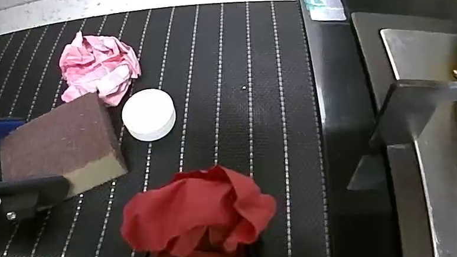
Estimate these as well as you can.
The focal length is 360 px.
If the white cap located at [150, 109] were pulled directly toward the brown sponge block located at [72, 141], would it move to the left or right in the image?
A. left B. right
A.
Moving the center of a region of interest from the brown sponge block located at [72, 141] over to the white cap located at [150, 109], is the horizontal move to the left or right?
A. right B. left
A.
